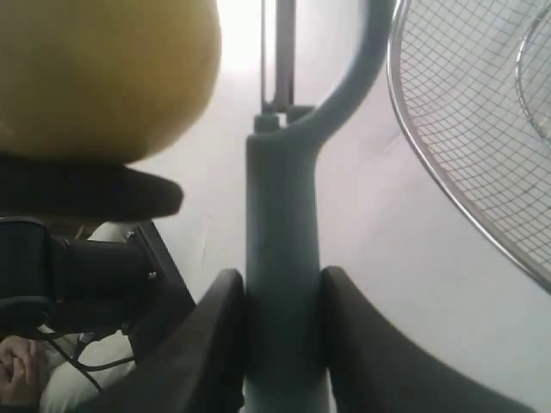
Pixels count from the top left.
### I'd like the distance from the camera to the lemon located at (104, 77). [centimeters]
7.7

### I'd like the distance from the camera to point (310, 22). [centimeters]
39.6

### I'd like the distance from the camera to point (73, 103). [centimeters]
7.8

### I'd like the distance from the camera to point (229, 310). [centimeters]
9.5

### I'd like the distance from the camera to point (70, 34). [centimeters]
7.2

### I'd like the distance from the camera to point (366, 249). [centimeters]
30.6

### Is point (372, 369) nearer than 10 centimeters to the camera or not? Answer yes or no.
Yes

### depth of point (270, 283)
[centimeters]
10.0

